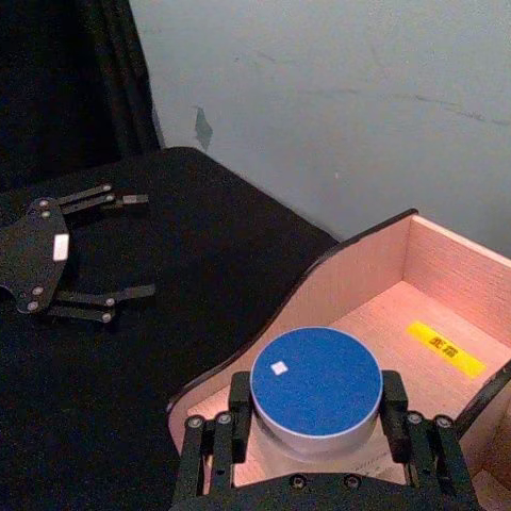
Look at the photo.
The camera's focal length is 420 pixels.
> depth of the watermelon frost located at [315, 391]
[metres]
around 0.145 metres
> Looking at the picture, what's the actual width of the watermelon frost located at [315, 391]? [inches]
around 1.8 inches
